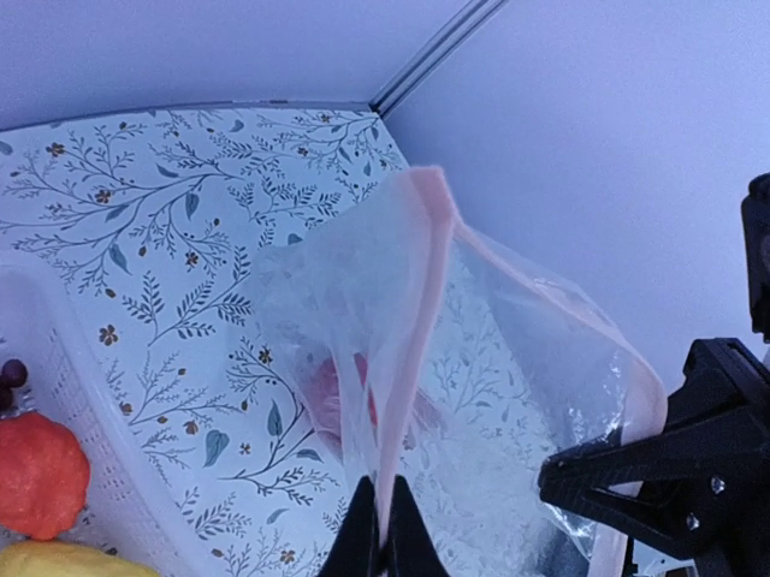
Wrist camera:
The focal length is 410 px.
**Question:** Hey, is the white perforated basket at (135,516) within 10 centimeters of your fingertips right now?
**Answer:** no

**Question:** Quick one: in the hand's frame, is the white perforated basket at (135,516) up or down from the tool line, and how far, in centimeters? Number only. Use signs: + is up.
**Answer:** -17.1

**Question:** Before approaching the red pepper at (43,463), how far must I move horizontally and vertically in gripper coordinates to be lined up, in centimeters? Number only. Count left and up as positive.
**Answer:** [19.0, -7.3]

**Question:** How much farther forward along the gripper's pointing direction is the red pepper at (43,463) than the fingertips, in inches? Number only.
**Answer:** 1.5

